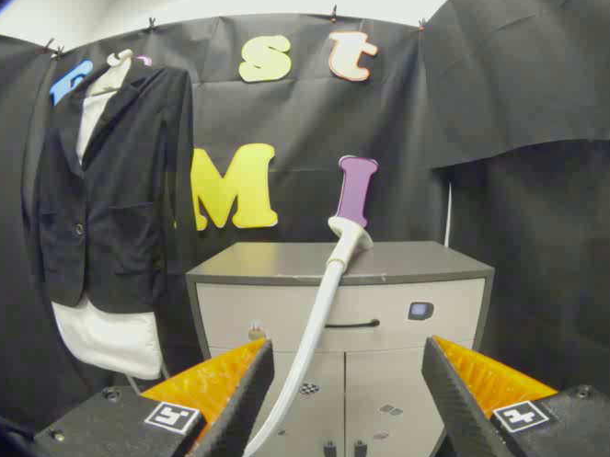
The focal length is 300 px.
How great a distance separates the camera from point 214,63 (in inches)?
37.24

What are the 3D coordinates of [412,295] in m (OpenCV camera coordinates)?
(0.168, 0.124, 0.439)

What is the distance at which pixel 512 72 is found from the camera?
0.44 m

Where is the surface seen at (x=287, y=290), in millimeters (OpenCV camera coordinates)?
(-29, 109, 453)

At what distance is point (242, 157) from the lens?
965 millimetres

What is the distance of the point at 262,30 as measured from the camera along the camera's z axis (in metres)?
0.94

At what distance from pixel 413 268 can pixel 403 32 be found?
112.9cm

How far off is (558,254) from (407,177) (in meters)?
0.63

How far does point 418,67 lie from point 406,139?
36.7 centimetres

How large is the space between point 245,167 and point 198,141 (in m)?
0.21

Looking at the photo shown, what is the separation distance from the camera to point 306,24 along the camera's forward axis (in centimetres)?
94.7

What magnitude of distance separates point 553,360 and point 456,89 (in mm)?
888

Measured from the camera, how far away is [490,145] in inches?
23.07

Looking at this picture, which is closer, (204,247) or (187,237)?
(187,237)

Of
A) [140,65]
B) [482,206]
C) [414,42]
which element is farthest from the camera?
[414,42]

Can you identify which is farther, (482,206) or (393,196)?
(393,196)

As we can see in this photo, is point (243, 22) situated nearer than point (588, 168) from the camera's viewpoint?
No

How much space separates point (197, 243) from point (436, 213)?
2.567 feet

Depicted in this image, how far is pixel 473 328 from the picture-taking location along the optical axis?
1.435 feet

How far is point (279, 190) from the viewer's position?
98.5cm

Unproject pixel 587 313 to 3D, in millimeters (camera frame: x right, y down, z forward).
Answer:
(517, 189, 337)

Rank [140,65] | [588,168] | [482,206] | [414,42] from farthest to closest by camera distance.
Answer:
1. [414,42]
2. [482,206]
3. [140,65]
4. [588,168]

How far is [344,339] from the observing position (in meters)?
0.46
